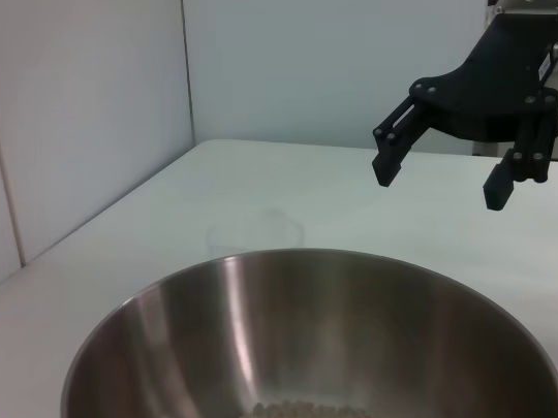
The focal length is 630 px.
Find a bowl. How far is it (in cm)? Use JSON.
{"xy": [228, 330], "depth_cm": 39.0}
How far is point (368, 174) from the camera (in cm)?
76.7
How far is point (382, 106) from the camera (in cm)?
86.0
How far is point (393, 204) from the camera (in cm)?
67.7
